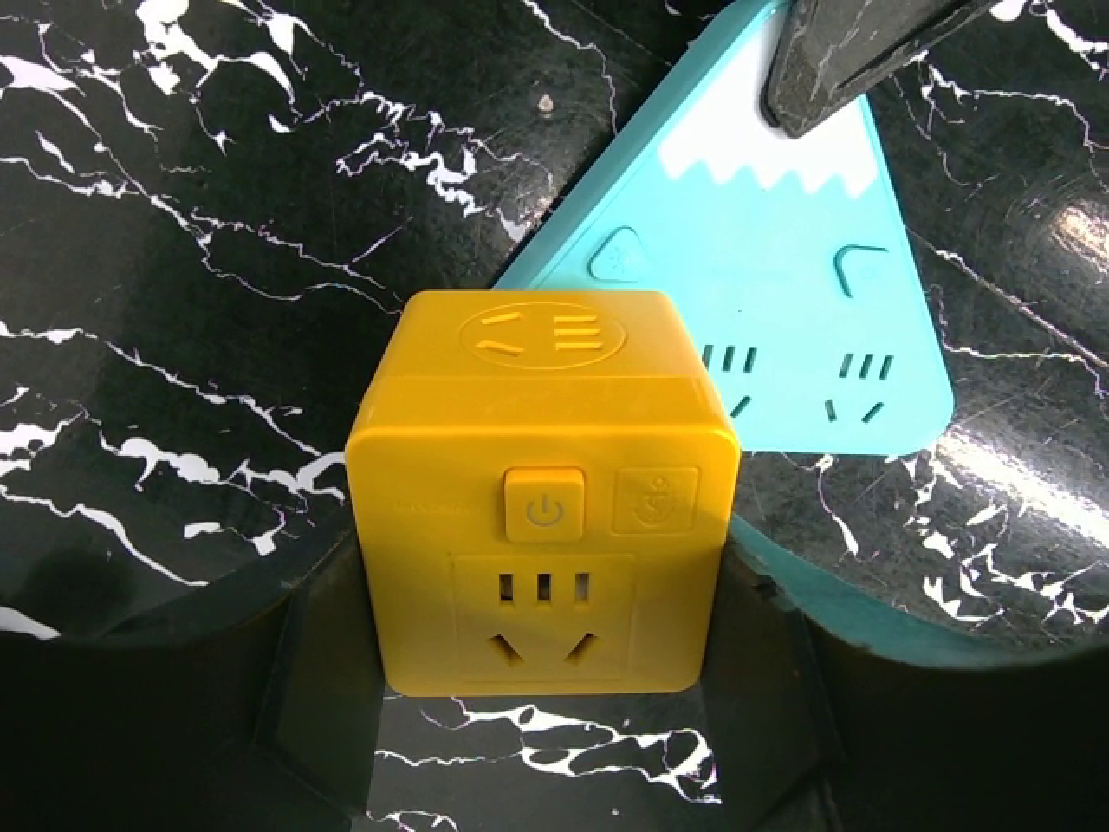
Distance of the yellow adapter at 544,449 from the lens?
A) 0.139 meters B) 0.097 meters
B) 0.097 meters
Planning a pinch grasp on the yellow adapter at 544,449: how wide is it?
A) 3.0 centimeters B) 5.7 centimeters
B) 5.7 centimeters
